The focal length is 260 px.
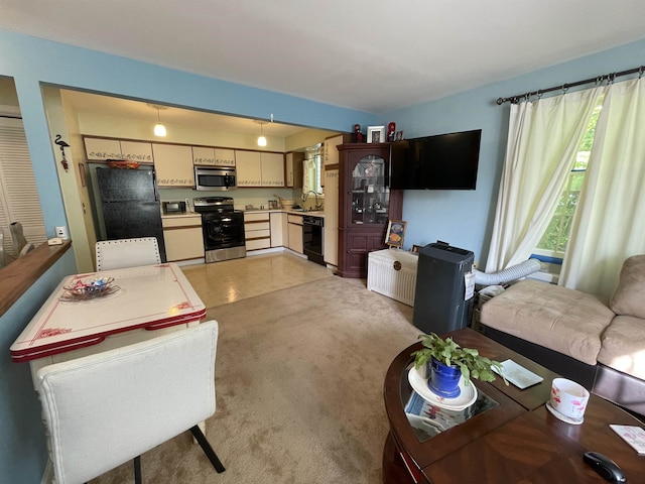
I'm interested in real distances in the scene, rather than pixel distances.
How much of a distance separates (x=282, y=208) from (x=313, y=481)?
503 centimetres

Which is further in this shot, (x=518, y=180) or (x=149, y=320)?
(x=518, y=180)

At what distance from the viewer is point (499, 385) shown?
115cm

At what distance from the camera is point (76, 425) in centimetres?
78

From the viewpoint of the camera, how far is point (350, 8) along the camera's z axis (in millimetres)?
1520

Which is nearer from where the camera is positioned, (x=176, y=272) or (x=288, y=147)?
(x=176, y=272)

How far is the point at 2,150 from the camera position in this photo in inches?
114

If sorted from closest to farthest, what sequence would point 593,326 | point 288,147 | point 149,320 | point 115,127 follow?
point 149,320 → point 593,326 → point 115,127 → point 288,147

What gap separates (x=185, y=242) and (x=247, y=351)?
308cm

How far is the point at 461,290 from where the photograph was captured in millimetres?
2213

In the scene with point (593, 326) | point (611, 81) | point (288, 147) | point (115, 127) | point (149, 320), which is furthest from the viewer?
point (288, 147)

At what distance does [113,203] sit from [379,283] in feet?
13.1

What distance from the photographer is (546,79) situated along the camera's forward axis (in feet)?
7.48

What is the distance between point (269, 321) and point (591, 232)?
298 centimetres

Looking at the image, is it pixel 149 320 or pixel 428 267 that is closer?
pixel 149 320

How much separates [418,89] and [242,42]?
6.27ft

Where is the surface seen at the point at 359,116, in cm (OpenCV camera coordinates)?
(53, -181, 369)

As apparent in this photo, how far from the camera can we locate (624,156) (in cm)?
194

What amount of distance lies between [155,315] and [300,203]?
4824mm

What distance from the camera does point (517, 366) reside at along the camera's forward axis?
4.18ft

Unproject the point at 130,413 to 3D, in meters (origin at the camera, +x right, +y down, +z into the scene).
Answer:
(-0.65, 0.58, 0.86)

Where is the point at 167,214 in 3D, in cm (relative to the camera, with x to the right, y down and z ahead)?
(-275, -49, 455)

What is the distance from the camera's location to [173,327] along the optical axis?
131 cm
